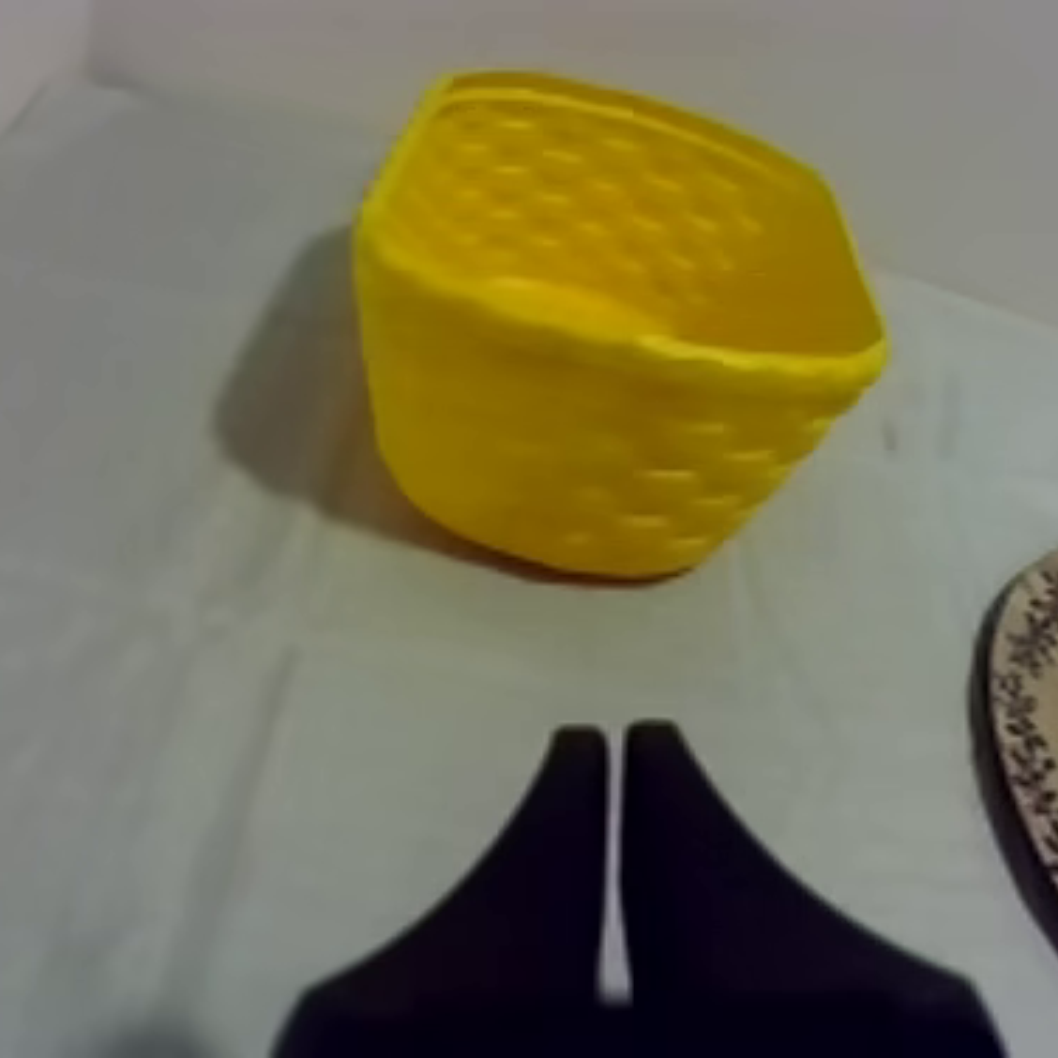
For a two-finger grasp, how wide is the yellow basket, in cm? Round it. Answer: It's about 17cm across.
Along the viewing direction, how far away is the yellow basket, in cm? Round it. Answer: Roughly 35cm from the viewpoint.
